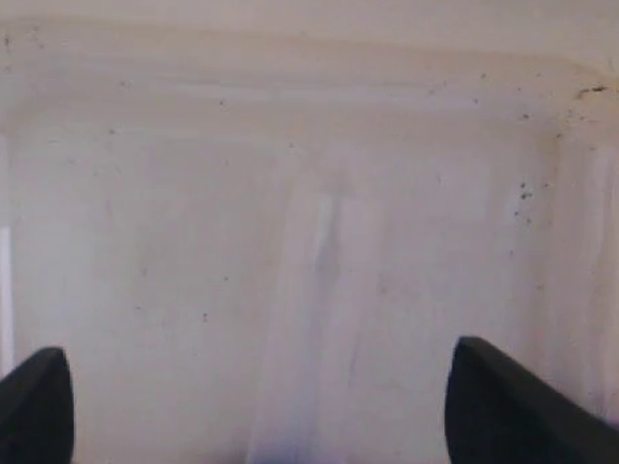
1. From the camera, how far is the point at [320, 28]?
0.198 m
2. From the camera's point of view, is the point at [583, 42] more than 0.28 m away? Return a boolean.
False
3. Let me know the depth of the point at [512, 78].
0.204 m
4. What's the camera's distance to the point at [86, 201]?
0.196 m
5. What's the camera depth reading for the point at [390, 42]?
0.200 m
